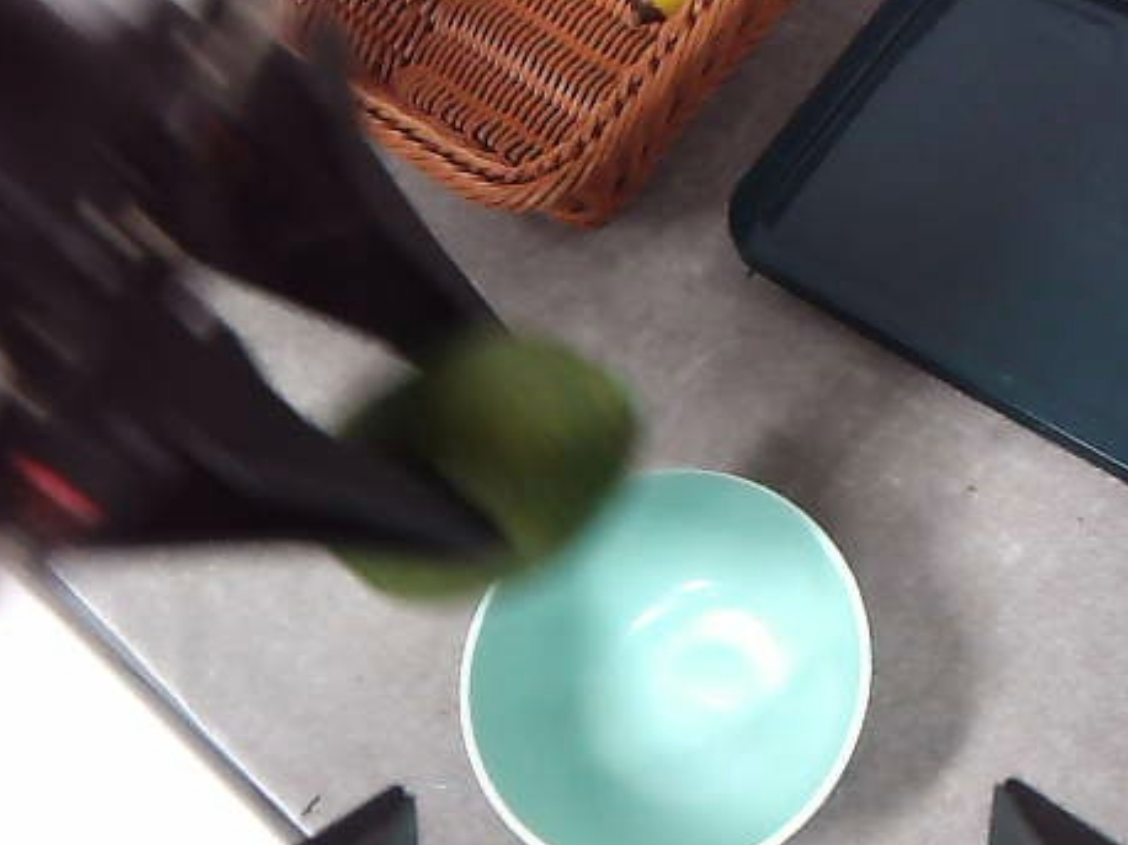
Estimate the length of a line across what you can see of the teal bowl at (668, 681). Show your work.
Physical size ≈ 11.7 cm
Opposite edges: (506, 820), (837, 556)
Size in the image = √((837 − 506)² + (820 − 556)²) = 423 px
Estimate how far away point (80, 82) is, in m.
0.166
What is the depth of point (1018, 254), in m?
0.385
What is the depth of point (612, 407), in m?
0.225
